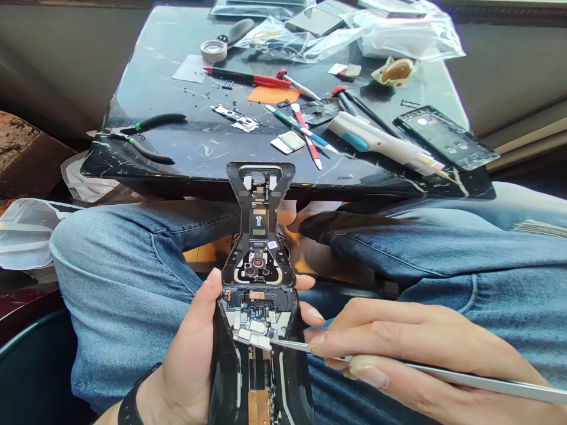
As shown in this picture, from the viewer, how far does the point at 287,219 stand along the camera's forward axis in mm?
531

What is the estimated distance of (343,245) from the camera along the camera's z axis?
15.93 inches

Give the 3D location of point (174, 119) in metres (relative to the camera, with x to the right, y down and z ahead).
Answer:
(-0.163, -0.187, 0.248)

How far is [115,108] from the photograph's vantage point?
0.756 feet

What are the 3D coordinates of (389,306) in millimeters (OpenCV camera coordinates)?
(73, 88, 153)

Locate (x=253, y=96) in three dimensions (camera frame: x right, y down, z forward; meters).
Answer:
(-0.048, -0.247, 0.294)

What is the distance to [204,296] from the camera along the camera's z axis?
0.489 feet

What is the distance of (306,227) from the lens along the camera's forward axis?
0.482 meters

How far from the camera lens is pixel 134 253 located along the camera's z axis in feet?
0.705

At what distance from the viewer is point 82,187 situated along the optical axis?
0.583 metres

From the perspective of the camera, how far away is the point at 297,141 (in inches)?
10.97

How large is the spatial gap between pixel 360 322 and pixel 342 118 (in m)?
0.306

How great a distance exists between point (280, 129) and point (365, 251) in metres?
0.297

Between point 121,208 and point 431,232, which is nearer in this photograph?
point 121,208

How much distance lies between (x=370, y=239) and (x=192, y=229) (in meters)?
0.314

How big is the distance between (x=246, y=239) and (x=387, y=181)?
0.227 meters

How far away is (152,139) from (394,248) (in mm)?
416

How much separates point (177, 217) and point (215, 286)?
0.213m

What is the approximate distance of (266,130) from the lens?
10.96 inches
